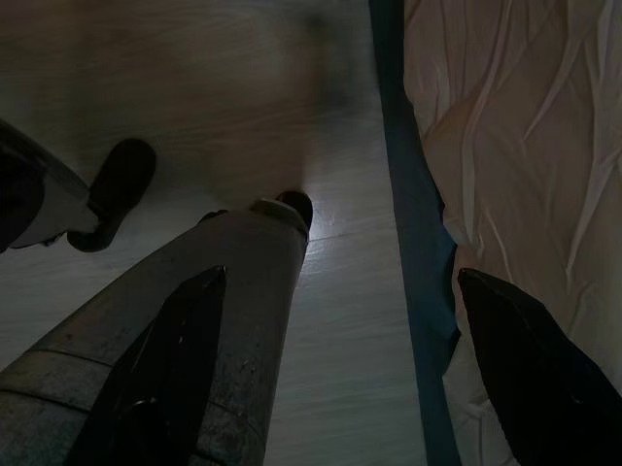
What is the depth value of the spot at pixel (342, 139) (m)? 0.597m
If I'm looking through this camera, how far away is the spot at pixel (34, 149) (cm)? 31.3cm
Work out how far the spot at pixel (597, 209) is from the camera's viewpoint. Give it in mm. 223mm
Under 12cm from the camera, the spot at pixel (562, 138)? No
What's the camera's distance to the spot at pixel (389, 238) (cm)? 63.1cm
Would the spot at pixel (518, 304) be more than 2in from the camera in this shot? Yes
